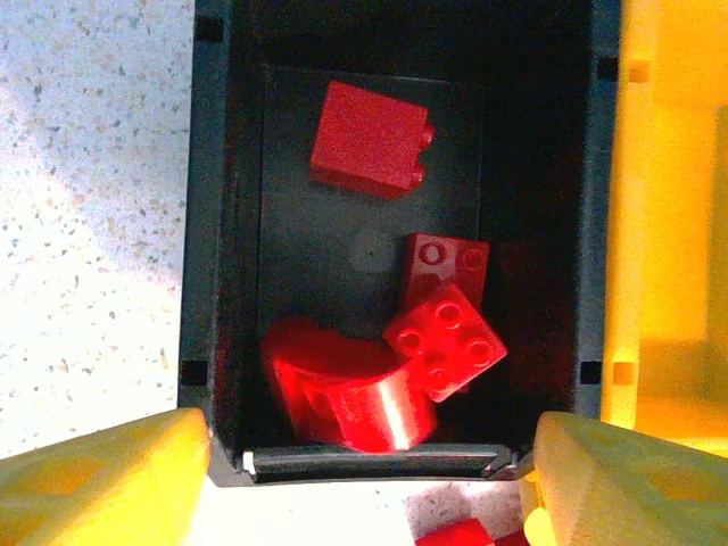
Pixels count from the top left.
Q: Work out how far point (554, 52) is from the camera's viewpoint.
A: 14.5 cm
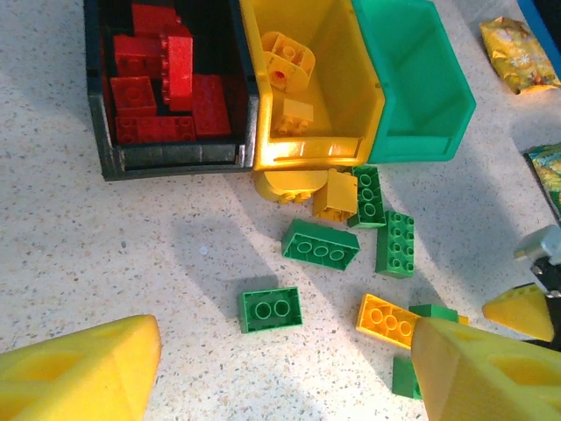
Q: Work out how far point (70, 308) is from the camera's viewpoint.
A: 24.8 cm
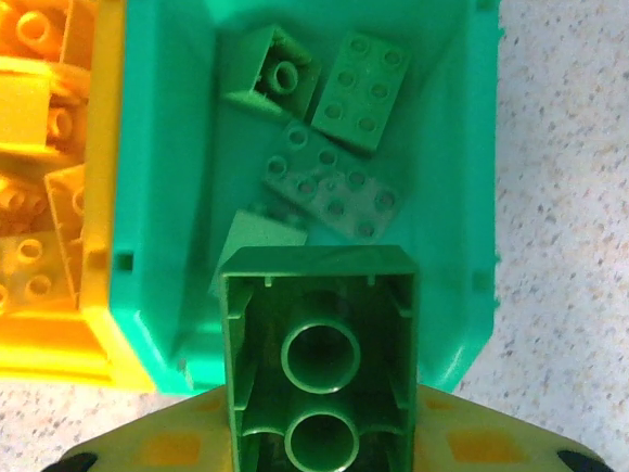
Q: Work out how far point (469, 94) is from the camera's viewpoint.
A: 13.5 cm
